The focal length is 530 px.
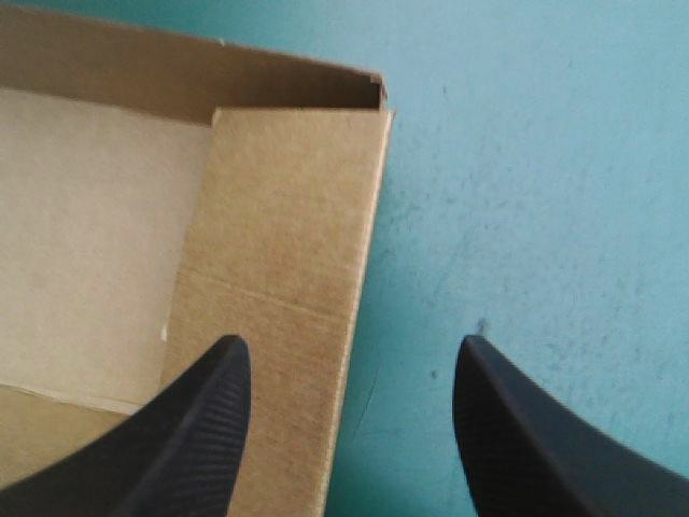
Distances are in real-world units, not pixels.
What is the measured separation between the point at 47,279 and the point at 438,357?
233mm

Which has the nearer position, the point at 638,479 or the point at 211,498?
the point at 638,479

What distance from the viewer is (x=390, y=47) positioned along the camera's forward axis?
0.34 meters

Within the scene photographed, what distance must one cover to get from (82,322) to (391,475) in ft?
0.65

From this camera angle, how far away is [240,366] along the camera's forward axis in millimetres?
111

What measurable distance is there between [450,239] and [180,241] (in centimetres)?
16.0

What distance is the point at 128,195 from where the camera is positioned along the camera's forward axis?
0.32m

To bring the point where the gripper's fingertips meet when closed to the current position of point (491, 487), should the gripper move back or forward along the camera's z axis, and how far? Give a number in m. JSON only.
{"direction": "back", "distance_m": 0.026}

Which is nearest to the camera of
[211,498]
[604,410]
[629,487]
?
[629,487]

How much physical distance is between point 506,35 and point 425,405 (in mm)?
230

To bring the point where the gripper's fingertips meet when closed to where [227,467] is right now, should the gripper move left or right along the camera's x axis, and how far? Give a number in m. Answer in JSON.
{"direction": "left", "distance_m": 0.024}

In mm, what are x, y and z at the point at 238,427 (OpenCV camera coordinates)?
(-22, 40, 110)

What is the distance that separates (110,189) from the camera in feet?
1.05

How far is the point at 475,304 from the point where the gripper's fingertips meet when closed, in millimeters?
202

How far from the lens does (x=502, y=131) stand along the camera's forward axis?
324mm

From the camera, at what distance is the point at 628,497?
0.206 ft

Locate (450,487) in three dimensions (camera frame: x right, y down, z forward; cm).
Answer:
(6.0, 14.1, 29.8)

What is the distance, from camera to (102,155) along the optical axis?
0.32m

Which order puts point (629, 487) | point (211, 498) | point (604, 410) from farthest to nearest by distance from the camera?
point (604, 410) → point (211, 498) → point (629, 487)

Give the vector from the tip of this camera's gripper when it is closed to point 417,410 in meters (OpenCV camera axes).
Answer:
(0.041, 0.069, 0.181)

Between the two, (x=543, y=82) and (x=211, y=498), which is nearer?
(x=211, y=498)

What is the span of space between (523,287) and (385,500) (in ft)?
0.47

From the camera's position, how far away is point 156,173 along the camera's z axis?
321 millimetres

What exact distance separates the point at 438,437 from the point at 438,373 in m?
0.04

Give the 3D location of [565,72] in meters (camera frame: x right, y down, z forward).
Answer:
(0.136, -0.098, 0.328)

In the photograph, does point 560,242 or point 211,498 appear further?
point 560,242

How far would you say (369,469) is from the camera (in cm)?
30.1
